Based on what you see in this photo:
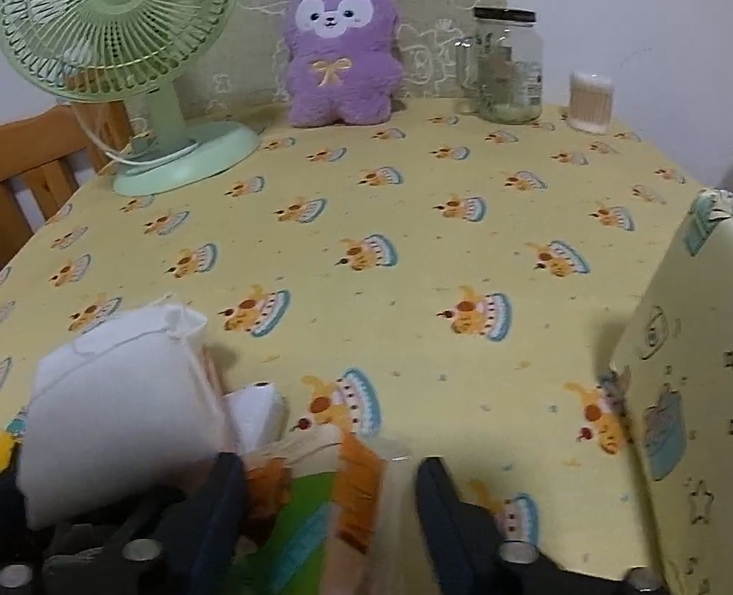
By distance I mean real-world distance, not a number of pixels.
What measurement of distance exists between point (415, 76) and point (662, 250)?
42.3cm

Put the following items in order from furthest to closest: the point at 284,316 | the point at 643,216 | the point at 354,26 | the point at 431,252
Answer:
the point at 354,26 → the point at 643,216 → the point at 431,252 → the point at 284,316

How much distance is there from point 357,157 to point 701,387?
357 mm

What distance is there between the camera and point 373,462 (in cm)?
11.8

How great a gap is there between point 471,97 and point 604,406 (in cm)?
44.0

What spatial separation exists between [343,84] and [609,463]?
17.75 inches

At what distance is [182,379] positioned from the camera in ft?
0.43

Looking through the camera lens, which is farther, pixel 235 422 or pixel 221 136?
pixel 221 136

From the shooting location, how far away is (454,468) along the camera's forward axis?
0.508 ft

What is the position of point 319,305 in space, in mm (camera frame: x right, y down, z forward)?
(-25, 4, 236)

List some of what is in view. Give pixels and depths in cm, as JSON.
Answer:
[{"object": "tissue pack", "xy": [305, 573], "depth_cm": 8.1}]

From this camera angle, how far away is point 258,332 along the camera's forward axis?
22.3 cm

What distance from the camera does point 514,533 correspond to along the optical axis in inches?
5.19

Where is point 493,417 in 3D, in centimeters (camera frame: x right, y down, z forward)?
(5.3, 4.8, 17.2)

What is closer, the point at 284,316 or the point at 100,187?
the point at 284,316

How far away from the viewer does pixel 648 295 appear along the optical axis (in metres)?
0.14

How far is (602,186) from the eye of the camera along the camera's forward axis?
1.115 ft

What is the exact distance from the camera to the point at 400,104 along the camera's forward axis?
552mm
